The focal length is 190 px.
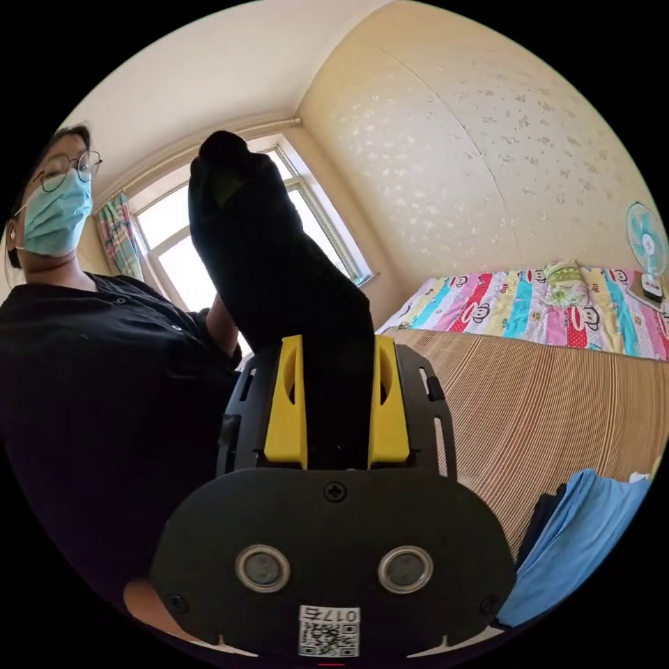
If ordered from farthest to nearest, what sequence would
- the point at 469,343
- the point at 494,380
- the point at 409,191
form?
1. the point at 409,191
2. the point at 469,343
3. the point at 494,380

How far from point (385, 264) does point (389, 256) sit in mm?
128

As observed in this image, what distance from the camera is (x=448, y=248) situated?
1.649 m

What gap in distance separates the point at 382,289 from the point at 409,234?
769mm

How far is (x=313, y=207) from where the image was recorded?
209.8 cm

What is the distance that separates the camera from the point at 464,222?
4.387 ft

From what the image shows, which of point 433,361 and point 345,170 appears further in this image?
point 345,170

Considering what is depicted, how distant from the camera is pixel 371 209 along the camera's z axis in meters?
2.000

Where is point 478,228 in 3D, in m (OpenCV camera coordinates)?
(1.304, -1.011, 1.271)

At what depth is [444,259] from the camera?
1767 mm

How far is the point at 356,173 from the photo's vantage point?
1745mm

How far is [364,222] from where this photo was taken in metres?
2.162

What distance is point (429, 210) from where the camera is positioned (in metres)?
1.514

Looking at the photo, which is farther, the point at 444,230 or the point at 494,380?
the point at 444,230

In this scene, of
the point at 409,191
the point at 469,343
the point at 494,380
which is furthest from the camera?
the point at 409,191

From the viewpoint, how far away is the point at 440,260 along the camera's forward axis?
1.826 meters

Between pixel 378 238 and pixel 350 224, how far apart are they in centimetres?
41.3

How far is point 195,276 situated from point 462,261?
2.728m

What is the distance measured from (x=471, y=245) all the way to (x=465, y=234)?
12.2cm

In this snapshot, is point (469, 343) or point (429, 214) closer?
point (469, 343)

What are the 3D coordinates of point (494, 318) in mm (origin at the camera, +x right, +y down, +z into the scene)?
(1084, -155, 1030)

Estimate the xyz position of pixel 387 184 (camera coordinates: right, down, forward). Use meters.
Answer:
(0.582, -1.669, 1.612)

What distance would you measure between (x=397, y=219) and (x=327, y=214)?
0.854m
